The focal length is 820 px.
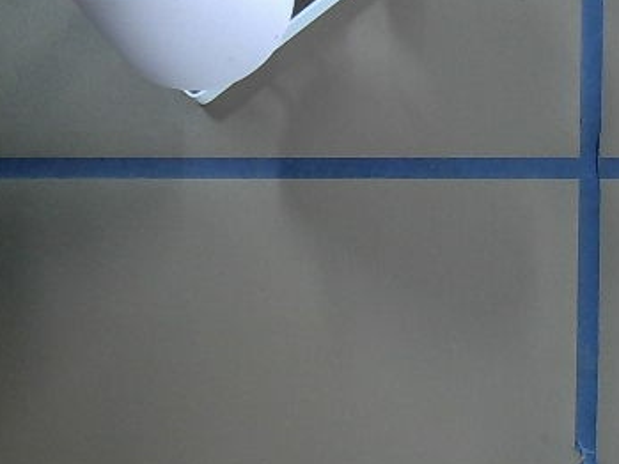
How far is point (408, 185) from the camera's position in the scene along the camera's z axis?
1.274ft

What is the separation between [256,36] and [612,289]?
19.5 cm

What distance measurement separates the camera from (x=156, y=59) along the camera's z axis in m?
0.294

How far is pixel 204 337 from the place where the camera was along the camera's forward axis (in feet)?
1.314

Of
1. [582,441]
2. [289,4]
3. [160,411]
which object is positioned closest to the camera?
[289,4]

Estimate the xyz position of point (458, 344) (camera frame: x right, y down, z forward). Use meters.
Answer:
(0.069, 0.052, 0.378)

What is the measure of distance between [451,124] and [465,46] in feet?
0.121

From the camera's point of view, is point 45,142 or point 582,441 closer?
point 582,441

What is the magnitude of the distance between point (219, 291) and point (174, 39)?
150mm

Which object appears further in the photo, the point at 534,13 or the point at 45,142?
the point at 45,142

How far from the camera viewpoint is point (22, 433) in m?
0.413

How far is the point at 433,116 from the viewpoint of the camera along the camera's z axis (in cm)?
38.9

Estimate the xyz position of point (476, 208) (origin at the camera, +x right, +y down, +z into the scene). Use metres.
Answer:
(0.078, -0.011, 0.382)

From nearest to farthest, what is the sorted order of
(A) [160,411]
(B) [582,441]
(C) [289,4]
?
(C) [289,4], (B) [582,441], (A) [160,411]

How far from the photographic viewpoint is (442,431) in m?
0.376

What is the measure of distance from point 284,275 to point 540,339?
0.124m

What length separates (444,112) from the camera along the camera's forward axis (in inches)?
15.27

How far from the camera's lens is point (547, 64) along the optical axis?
1.249 feet

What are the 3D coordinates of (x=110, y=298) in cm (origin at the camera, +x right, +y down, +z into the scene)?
(-9.5, 3.3, 41.1)

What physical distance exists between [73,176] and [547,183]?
22.6cm

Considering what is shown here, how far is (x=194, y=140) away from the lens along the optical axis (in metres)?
0.409

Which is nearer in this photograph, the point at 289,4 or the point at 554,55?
the point at 289,4

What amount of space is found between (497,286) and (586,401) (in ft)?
0.221
